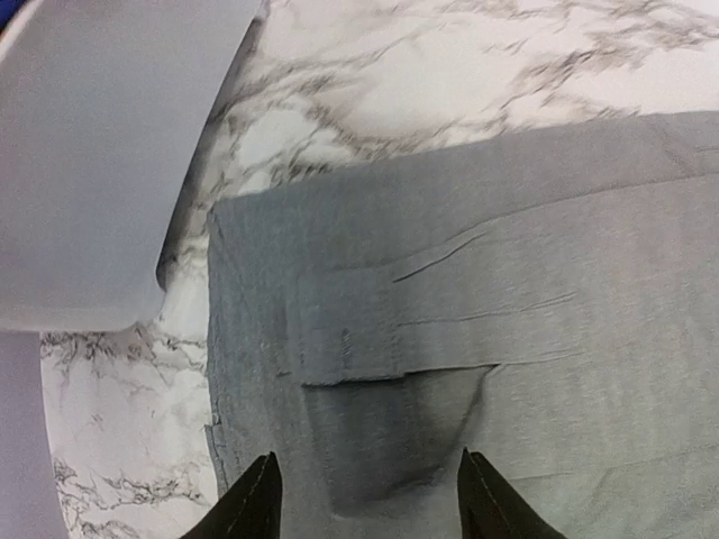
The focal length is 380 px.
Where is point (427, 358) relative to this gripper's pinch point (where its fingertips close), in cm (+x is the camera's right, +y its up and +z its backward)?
(3.0, 1.2, -9.4)

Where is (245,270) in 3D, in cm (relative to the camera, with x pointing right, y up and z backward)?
(-7.2, 0.4, -21.8)

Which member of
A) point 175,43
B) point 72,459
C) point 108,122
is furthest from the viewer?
point 72,459

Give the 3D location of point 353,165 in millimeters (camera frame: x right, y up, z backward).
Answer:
(-8, 67, -220)

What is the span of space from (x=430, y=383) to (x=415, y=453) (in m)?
0.037

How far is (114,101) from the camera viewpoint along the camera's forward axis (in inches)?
5.50

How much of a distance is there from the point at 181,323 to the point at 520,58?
28.6 centimetres

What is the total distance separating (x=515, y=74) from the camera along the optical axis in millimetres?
211

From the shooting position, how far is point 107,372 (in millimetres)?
233

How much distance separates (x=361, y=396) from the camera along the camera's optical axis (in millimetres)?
189

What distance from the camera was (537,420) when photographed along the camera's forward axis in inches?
6.67

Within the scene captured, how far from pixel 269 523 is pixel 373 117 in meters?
0.219

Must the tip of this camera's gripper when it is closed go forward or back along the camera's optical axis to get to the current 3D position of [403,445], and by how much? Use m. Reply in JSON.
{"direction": "forward", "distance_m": 0.086}

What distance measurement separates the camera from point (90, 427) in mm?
228

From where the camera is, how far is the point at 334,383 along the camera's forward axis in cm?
19.4

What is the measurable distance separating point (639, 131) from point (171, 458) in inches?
14.31

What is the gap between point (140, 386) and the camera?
0.224 metres

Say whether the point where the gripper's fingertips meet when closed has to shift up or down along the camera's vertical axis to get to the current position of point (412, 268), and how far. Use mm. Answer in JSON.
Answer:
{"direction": "up", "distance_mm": 57}

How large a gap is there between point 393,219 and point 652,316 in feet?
0.505

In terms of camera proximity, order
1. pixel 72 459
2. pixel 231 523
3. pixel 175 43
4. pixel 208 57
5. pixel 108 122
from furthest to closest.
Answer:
pixel 72 459
pixel 208 57
pixel 175 43
pixel 108 122
pixel 231 523

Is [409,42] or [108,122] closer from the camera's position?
[108,122]

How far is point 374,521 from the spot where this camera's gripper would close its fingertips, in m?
0.111

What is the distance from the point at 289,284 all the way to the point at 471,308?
3.94 inches

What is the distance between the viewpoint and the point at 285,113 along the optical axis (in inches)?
9.41

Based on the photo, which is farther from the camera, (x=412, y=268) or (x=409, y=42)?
(x=409, y=42)

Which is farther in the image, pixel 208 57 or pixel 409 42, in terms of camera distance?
pixel 409 42

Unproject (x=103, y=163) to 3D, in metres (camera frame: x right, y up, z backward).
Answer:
(-0.127, 0.055, -0.147)
